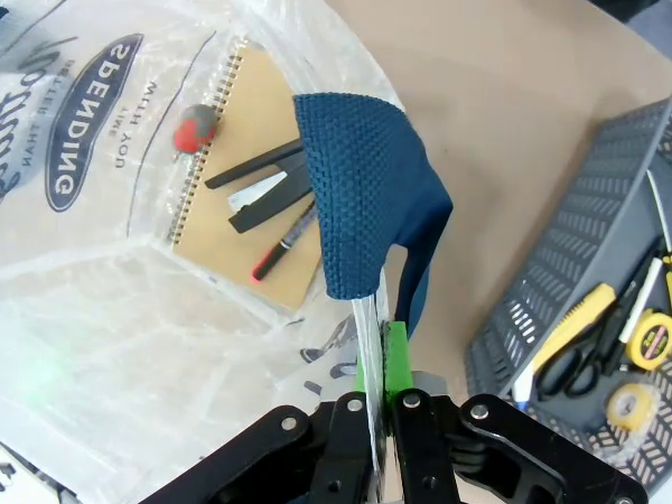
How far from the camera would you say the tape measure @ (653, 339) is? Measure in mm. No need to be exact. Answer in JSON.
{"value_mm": 288}
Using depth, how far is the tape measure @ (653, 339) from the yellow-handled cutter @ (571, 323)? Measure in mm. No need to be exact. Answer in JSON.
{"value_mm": 98}
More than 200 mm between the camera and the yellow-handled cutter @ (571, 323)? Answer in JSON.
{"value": true}
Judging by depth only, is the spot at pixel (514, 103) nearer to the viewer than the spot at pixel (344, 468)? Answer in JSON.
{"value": false}
